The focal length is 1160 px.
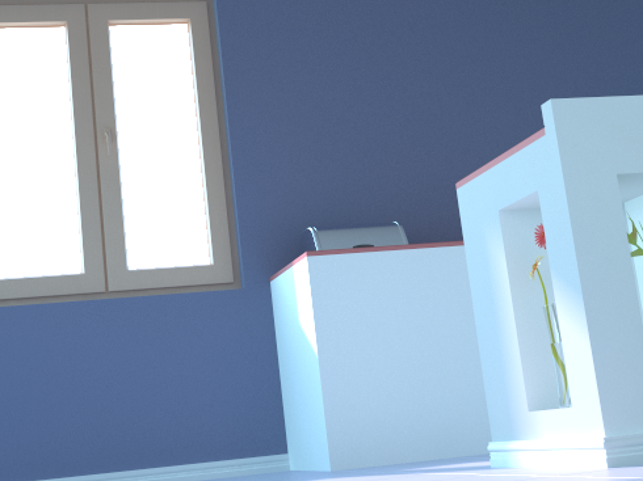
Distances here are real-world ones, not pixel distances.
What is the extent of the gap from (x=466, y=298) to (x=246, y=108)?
1.24 meters

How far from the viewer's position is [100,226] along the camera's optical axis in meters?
4.55

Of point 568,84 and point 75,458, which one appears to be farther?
point 568,84

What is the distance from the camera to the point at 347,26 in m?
4.93

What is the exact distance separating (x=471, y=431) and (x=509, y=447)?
1.20m

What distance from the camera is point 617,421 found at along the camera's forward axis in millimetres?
2499

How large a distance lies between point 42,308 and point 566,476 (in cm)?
258

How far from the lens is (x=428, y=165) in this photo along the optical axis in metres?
4.90

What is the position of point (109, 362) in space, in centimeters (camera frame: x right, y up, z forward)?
(-81, -46, 442)

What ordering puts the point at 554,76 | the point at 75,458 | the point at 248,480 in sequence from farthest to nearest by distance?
1. the point at 554,76
2. the point at 75,458
3. the point at 248,480

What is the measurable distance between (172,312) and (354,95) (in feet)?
3.94

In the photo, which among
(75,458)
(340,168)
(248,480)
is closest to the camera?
(248,480)

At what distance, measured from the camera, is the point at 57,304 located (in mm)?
4406

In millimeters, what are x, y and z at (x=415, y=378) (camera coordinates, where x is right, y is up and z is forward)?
(322, -475, 4085)

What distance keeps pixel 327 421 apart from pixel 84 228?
1.28m

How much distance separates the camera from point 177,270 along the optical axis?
4.59 metres

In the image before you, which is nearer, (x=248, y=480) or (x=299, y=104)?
(x=248, y=480)

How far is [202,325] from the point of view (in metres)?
4.53

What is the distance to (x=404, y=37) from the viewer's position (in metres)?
4.99

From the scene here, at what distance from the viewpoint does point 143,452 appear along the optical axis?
4390 mm

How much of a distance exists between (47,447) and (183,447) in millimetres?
504

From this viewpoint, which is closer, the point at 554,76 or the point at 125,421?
the point at 125,421

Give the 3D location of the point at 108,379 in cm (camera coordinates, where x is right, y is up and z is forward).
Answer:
(-81, -53, 441)
